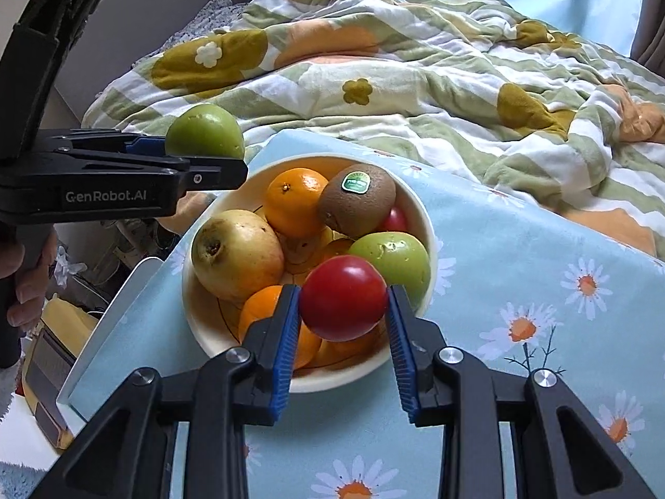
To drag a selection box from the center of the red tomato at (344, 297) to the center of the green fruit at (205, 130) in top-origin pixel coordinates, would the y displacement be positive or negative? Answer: negative
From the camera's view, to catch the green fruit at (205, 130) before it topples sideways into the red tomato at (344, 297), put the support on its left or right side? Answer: right
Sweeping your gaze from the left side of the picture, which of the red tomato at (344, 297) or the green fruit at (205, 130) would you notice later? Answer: the red tomato
